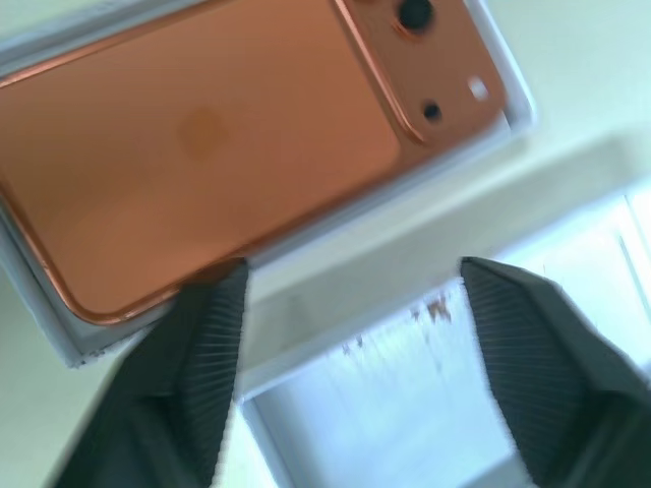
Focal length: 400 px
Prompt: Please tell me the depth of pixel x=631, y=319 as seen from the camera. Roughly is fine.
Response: 6 in

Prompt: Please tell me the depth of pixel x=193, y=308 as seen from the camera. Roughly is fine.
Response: 3 in

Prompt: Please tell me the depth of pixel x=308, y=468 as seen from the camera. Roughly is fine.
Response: 5 in

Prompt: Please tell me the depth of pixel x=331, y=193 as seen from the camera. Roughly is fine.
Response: 5 in

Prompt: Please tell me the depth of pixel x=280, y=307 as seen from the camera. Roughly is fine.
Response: 5 in

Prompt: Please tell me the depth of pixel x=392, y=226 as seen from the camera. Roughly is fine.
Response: 6 in

